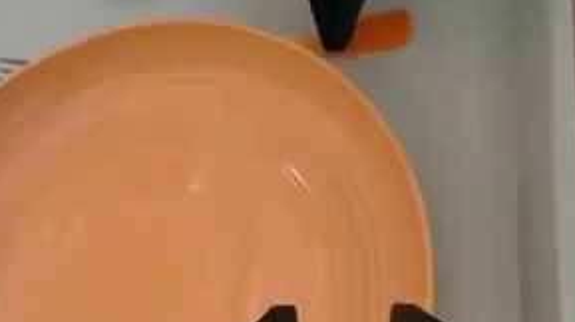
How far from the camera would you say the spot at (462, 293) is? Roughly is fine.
25cm.

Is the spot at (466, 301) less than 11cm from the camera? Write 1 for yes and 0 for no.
0

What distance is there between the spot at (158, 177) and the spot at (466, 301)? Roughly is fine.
15cm.

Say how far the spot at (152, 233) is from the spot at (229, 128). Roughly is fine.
6cm.

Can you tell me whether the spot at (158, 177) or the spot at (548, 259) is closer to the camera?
The spot at (548, 259).

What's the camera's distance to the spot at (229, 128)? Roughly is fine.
31cm.

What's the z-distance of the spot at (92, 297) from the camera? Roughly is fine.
29cm.

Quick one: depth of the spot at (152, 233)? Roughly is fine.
30cm.

